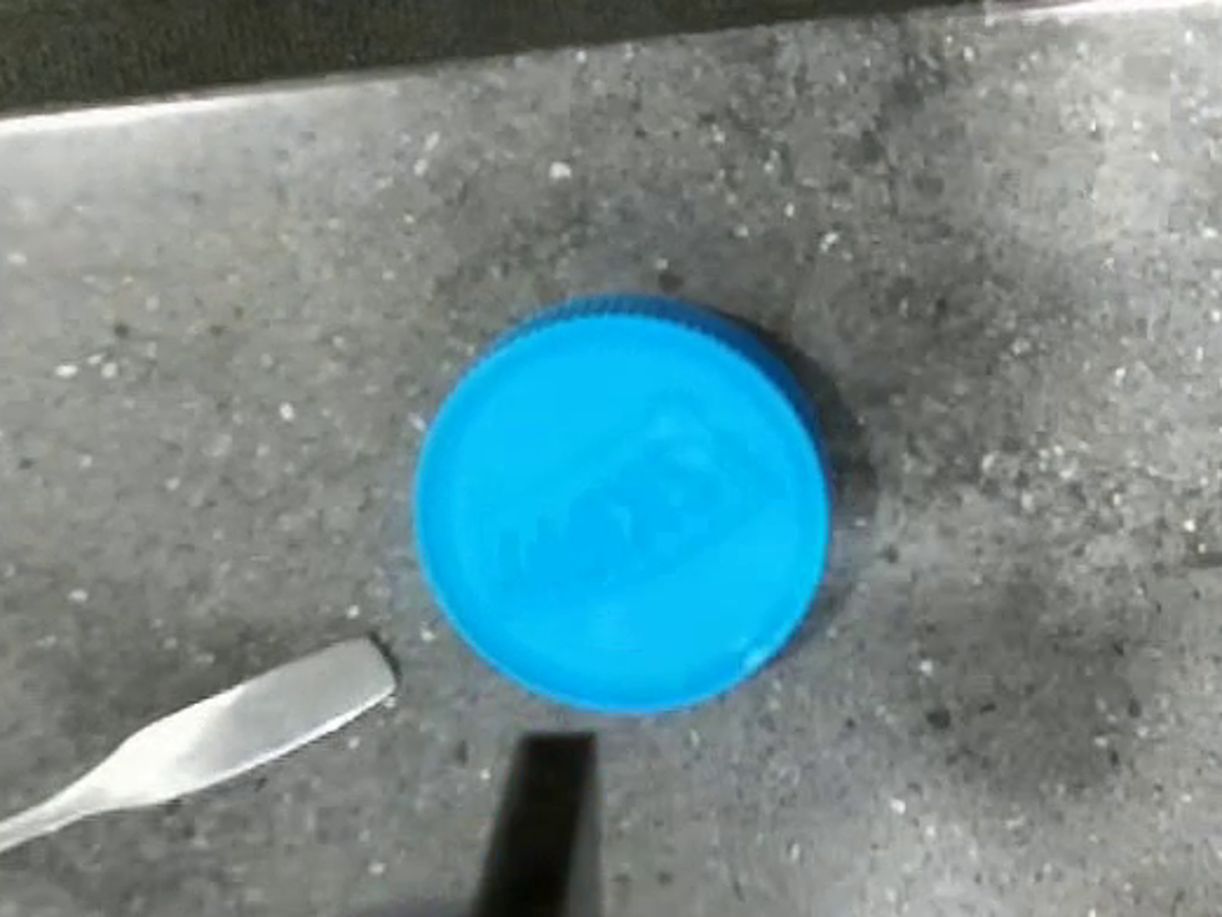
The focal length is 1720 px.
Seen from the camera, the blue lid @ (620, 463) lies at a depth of 29 cm.
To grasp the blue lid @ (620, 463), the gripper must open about 7 cm.
